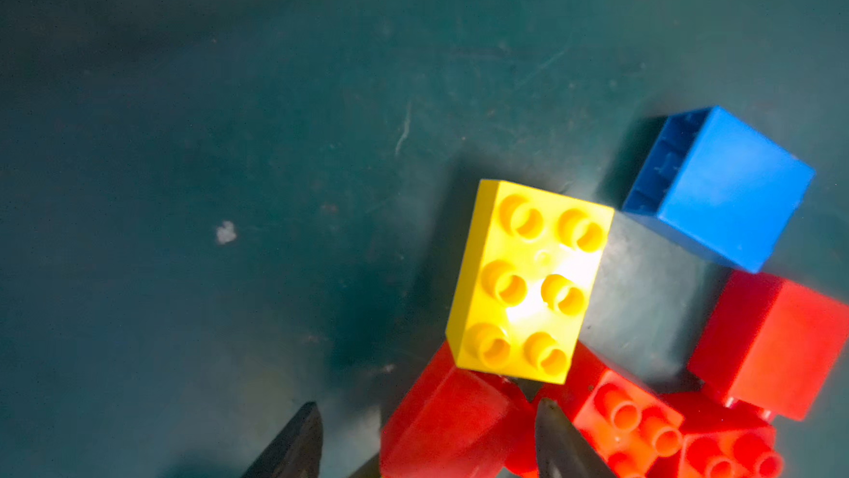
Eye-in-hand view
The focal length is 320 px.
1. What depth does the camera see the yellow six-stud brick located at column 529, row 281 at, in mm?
Approximately 84 mm
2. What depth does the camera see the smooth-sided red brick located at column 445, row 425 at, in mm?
Approximately 91 mm
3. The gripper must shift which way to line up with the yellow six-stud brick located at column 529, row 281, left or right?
Right
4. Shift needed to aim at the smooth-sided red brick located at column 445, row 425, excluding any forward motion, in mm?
Right: 5 mm, down: 3 mm
